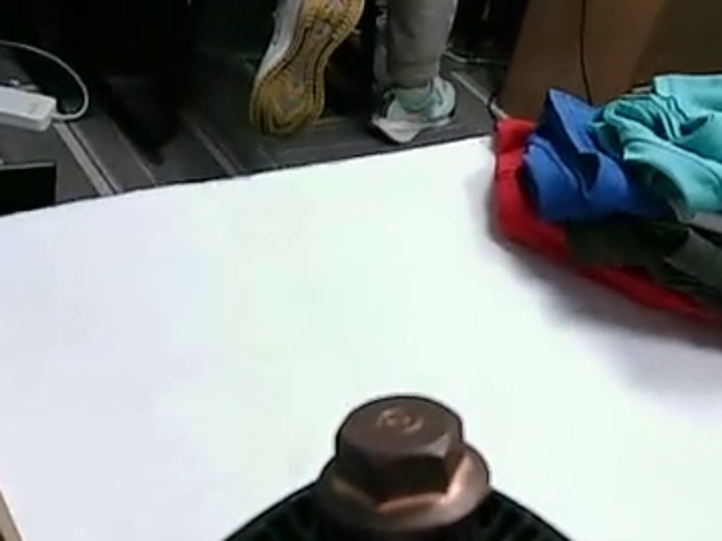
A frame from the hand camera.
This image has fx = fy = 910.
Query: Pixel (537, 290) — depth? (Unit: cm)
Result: 42.3 centimetres.
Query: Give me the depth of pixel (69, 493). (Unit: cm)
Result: 30.1 centimetres.
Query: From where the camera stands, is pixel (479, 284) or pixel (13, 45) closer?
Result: Pixel (479, 284).
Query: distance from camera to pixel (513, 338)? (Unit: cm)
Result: 39.5 centimetres.
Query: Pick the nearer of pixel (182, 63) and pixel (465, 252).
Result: Pixel (465, 252).
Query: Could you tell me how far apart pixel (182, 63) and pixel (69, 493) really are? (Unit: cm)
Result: 130.8 centimetres.
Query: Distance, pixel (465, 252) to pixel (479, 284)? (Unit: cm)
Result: 2.2 centimetres.
